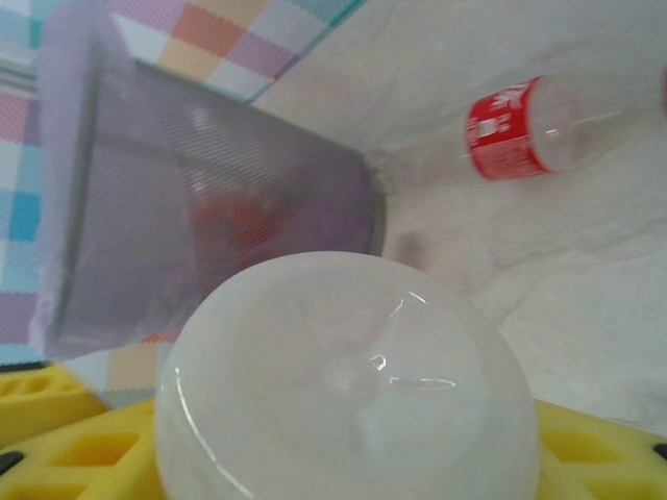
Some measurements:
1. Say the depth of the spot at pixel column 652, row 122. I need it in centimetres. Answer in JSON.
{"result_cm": 24.8}
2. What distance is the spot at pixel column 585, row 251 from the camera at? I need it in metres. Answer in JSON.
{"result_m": 0.270}
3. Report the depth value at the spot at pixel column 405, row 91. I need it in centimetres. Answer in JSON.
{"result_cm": 42.9}
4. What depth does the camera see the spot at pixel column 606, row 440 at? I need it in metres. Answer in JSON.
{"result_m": 0.066}
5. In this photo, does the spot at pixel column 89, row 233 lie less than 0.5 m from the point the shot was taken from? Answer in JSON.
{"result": true}
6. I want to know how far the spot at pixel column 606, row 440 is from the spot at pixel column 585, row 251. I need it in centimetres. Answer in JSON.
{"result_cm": 24.2}
